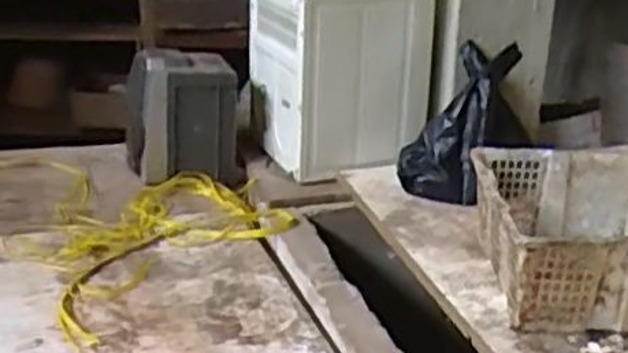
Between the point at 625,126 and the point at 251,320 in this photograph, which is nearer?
the point at 251,320

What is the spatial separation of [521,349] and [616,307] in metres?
0.16

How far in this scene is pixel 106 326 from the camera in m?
1.27

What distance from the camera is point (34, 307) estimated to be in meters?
1.31

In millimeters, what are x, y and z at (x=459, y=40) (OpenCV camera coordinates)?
(302, -283, 1730)

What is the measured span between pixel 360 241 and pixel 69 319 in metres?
0.62

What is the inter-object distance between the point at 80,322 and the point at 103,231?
31.1 cm

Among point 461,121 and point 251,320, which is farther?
point 461,121

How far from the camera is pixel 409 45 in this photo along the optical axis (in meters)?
1.71

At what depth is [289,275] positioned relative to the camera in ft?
4.69

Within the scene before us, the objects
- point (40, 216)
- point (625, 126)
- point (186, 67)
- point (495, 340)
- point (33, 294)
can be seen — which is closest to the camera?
point (495, 340)

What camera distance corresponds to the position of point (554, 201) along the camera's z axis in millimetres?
1463

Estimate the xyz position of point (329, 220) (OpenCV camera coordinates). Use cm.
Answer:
(3.0, 8.9, 166.4)

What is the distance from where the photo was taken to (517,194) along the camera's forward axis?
1.48m

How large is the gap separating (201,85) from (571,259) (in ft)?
2.98

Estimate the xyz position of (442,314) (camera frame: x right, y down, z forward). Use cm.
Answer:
(19.8, 21.1, 127.5)

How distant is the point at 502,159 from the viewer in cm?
143.7

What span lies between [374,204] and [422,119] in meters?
0.24

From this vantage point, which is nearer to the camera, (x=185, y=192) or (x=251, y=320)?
(x=251, y=320)

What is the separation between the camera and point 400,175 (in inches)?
65.90

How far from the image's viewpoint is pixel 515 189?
1.47m

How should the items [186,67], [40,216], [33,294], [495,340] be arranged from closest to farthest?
[495,340], [33,294], [40,216], [186,67]

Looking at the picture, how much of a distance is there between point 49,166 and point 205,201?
1.255ft
